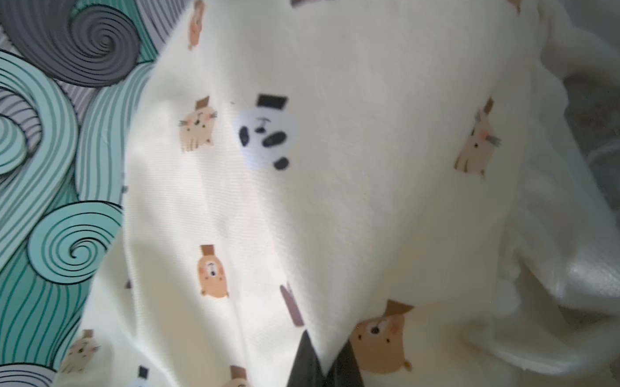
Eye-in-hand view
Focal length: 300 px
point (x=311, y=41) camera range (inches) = 4
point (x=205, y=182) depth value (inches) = 5
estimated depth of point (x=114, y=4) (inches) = 18
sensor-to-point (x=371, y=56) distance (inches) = 4
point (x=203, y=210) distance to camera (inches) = 5
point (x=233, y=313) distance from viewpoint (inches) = 6
